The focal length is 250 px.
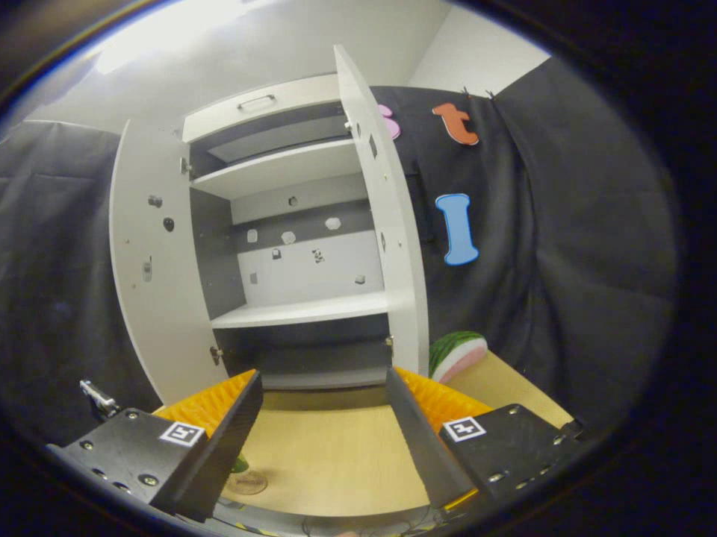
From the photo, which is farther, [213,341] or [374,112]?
[213,341]

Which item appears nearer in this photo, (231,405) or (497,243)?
(231,405)

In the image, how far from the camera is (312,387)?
1.964ft

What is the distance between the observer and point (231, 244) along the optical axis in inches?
29.24

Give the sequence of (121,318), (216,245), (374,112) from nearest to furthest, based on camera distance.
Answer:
(374,112) < (216,245) < (121,318)

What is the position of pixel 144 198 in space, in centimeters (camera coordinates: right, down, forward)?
(-44.6, -18.1, 33.7)

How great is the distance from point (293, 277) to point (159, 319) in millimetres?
486

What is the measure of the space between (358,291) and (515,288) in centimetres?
72.7

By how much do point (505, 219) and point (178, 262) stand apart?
1.172 m

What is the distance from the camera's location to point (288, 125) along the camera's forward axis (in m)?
0.598

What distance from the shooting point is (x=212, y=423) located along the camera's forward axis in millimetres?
69

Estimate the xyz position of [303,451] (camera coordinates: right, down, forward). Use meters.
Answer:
(-0.111, 0.520, 0.419)

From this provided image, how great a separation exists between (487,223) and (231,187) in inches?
38.07

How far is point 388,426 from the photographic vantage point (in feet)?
1.647

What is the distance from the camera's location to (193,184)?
522 mm

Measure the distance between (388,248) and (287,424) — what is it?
2.019 ft

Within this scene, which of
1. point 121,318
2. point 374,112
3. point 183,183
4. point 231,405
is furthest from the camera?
point 121,318

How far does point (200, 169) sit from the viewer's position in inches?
22.24

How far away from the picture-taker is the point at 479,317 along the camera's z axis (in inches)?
36.70

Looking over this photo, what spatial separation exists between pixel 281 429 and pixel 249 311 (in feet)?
1.404

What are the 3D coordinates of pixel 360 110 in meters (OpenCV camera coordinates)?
(0.017, -0.302, 0.320)

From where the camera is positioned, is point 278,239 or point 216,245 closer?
point 216,245

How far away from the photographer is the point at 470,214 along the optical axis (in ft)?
2.873
